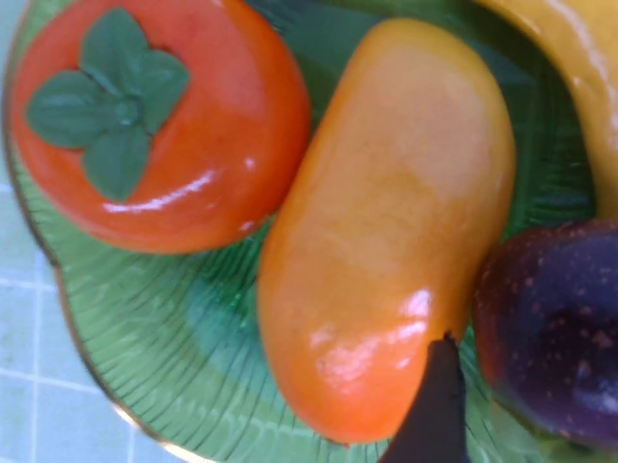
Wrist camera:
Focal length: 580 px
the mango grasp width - 5.1 centimeters
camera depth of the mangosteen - 10.6 centimeters
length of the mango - 10.4 centimeters
